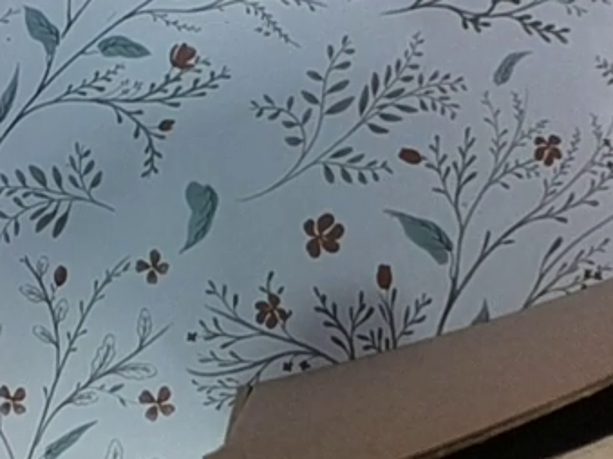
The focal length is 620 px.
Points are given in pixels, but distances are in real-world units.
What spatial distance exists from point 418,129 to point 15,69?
175 millimetres

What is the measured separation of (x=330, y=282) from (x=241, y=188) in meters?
0.051

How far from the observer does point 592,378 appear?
10.8 cm

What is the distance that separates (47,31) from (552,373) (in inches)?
9.26

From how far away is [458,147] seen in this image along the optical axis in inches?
9.82

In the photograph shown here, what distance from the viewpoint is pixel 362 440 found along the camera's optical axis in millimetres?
110

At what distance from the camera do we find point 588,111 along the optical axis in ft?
0.836

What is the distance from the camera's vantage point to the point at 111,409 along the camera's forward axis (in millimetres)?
231

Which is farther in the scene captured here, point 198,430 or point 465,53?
point 465,53

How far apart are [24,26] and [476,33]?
200 millimetres

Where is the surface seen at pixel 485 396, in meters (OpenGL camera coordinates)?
(0.037, -0.034, -0.121)

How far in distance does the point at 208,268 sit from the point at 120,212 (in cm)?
4.2

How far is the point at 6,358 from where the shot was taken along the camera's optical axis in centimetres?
23.0

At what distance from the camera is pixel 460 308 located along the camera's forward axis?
24.4 cm

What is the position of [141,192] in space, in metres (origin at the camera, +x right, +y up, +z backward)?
(-0.066, 0.015, -0.240)

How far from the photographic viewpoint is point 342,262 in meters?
0.242

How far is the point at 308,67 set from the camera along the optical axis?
0.248m

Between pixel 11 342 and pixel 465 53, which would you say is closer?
pixel 11 342

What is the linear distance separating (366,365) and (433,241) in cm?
6.0

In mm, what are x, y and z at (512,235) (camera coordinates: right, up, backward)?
(86, -3, -248)
